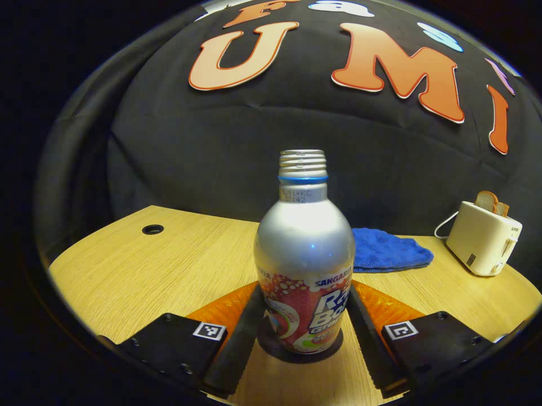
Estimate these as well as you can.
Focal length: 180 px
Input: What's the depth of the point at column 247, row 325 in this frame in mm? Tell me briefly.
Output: Roughly 83 mm from the viewpoint.
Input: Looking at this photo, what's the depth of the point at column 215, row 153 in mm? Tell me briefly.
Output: Somewhere near 387 mm.
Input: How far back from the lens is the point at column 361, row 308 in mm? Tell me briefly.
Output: Looks like 84 mm.
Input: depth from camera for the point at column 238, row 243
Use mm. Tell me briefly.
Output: Depth: 351 mm.
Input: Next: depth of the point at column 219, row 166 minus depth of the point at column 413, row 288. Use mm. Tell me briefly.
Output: 209 mm behind.
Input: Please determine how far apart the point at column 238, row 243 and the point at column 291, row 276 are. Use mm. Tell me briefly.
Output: Around 282 mm.
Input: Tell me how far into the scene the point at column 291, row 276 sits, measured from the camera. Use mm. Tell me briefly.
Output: Looks like 83 mm.
